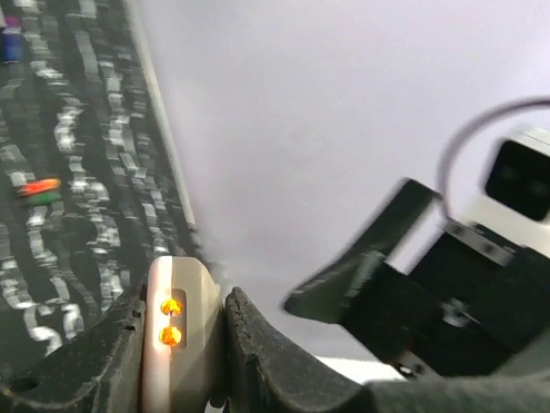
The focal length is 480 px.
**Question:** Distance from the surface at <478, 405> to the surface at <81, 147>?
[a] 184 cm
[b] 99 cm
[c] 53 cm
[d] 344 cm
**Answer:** c

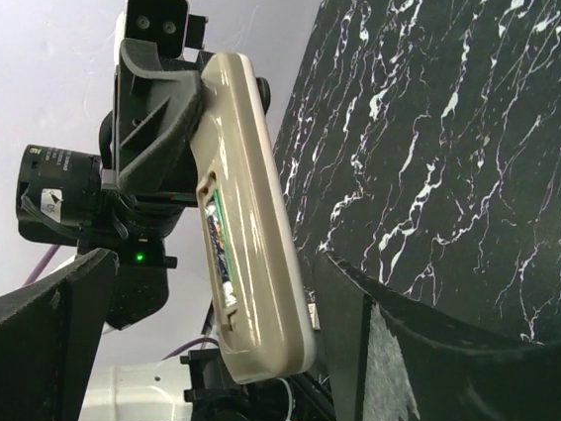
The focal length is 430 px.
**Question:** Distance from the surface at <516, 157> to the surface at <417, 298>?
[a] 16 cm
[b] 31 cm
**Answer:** a

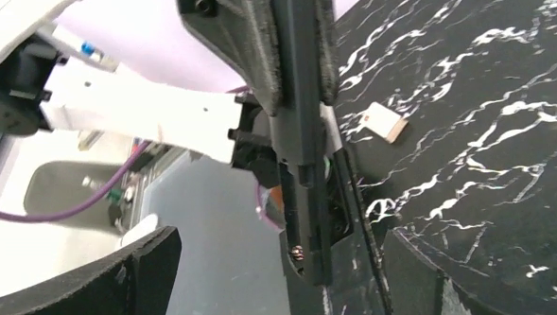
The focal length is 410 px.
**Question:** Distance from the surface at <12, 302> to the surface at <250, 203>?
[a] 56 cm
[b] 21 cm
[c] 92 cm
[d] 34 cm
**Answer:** a

